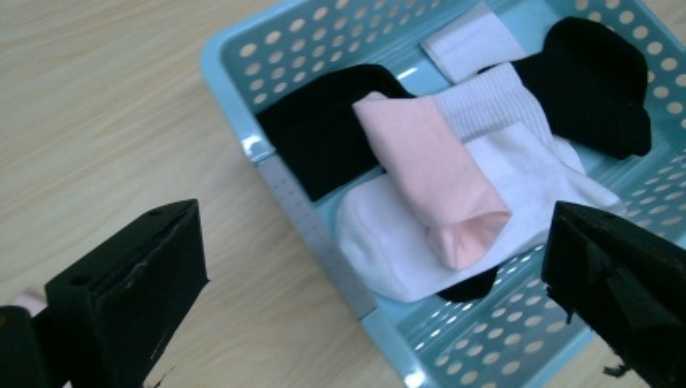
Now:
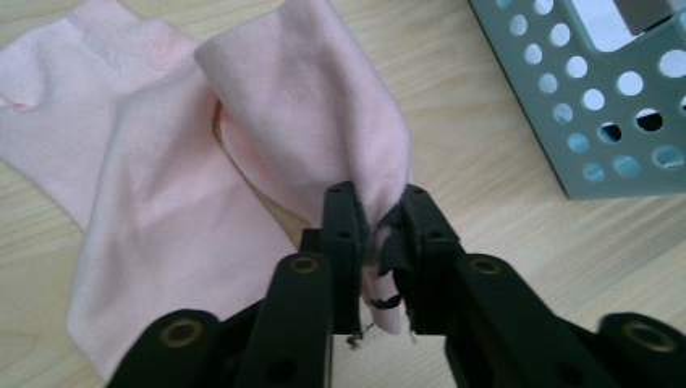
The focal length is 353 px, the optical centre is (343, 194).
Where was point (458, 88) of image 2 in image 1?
[306, 289]
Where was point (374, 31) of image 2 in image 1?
[232, 261]
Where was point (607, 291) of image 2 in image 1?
out of view
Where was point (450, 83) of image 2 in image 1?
[299, 286]
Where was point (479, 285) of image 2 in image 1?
on the gripper
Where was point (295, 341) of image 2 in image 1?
on the gripper
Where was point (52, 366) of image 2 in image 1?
out of view
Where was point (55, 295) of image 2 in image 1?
out of view
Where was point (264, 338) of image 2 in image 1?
on the gripper
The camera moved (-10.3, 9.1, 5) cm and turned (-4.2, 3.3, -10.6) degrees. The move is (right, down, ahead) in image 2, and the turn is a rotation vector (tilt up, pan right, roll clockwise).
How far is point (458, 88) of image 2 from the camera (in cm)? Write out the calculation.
In image 1: (306, 289)
Lens distortion: small
With the camera's turn undone = (306, 289) rotated by (4.2, -3.3, 10.6) degrees = (272, 252)
Parallax in x = 272 − 458 = -186 px
Pixels from centre = 272 − 343 = -71 px
Depth = (focal length × move right − pixels from centre × move ahead) / parallax = (353 × (-10.3) − (-71) × 5) / (-186) = (-3635.9 − (-355)) / (-186) = -3280.9 / (-186) = 17.6 cm
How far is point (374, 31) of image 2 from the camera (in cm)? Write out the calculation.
In image 1: (232, 261)
Lens distortion: small
With the camera's turn undone = (232, 261) rotated by (4.2, -3.3, 10.6) degrees = (202, 212)
Parallax in y = 212 − 31 = 181 px
Pixels from centre = 212 − 194 = 18 px
Depth = (focal length × move down − pixels from centre × move ahead) / parallax = (353 × 9.1 − 18 × 5) / 181 = (3212.3 − 90) / 181 = 3122.3 / 181 = 17.3 cm
